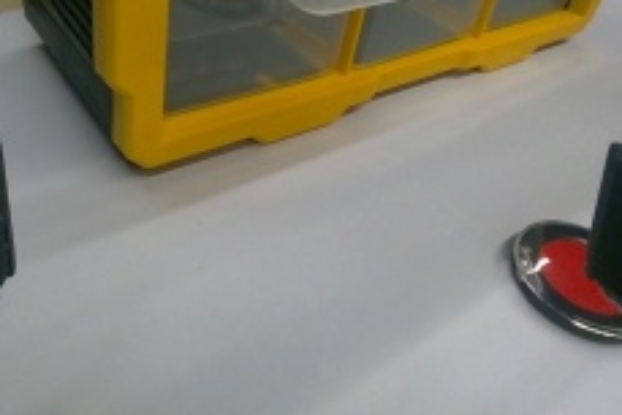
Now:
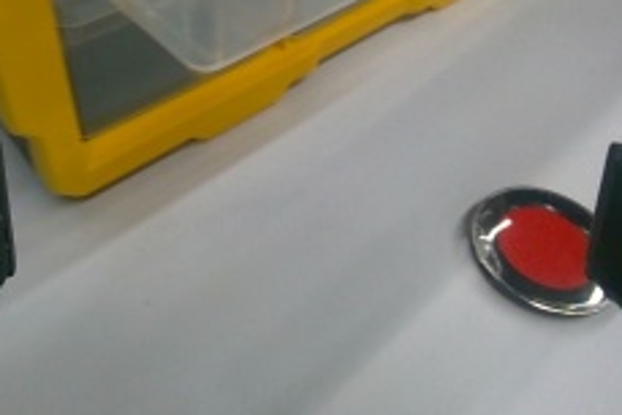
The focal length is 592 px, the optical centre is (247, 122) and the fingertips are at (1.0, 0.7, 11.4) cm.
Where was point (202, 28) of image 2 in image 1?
out of view
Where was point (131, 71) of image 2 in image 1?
[210, 71]
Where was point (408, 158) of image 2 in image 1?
[454, 186]
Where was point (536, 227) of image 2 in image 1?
[575, 258]
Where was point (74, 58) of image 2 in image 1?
[173, 36]
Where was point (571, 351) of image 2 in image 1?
[608, 370]
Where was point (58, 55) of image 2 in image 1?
[165, 21]
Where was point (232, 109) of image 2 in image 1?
[292, 119]
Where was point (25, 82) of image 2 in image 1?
[133, 37]
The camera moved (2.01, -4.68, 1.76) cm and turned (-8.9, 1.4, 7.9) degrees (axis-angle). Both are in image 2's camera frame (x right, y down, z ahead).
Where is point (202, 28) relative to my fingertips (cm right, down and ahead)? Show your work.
Match in image 1: out of view, so can't triangulate
Depth: about 14.2 cm
Right of the camera = (x - centre x) * depth / focal length = (202 - 247) * 14.2 / 592 = -1.1 cm
Down from the camera = (y - centre y) * depth / focal length = (28 - 122) * 14.2 / 592 = -2.3 cm
From the fingertips = (right, down, depth) - fingertips = (-1.1, -2.3, 14.2) - (1.0, 0.7, 11.4) = (-2.1, -3.0, 2.8) cm
Between the fingers? no
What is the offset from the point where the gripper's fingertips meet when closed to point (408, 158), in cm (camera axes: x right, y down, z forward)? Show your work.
Match in image 1: (454, 186)
Lens distortion: small
Without the rotation = (454, 186) rotated by (8.9, -1.4, -7.9) degrees = (438, 66)
Parallax in y = 66 - 158 = -92 px
Pixels from centre = 66 - 122 = -56 px
Depth = (focal length * move down - pixels from centre * move ahead) / parallax = (592 * (-4.68) - (-56) * 1.76) / (-92) = (-2770.56 - (-98.56)) / (-92) = -2672 / (-92) = 29.0 cm
Right of the camera = (x - centre x) * depth / focal length = (408 - 247) * 29.0 / 592 = 7.9 cm
Down from the camera = (y - centre y) * depth / focal length = (158 - 122) * 29.0 / 592 = 1.8 cm
From the fingertips = (right, down, depth) - fingertips = (7.9, 1.8, 29.0) - (1.0, 0.7, 11.4) = (6.9, 1.1, 17.6) cm
Between the fingers? no
